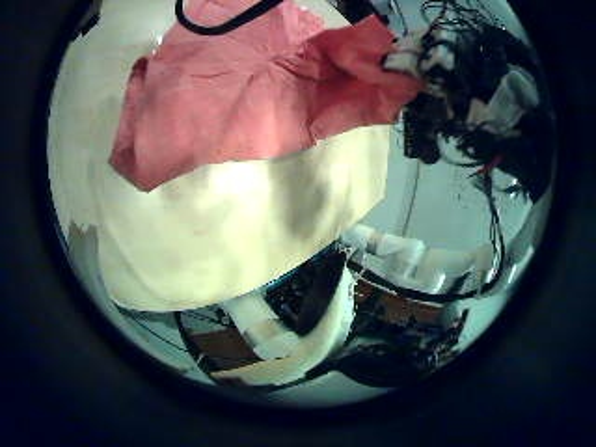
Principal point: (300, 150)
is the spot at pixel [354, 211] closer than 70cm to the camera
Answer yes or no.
yes
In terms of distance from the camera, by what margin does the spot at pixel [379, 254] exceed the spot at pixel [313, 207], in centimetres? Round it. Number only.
5
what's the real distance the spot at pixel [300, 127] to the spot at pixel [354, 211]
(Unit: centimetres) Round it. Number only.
39
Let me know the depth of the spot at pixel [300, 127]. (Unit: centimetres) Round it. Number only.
25
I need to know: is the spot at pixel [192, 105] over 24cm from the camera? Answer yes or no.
no
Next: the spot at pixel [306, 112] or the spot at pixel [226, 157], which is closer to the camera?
spot at pixel [226, 157]
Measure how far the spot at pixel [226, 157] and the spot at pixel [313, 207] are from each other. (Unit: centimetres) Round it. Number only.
23
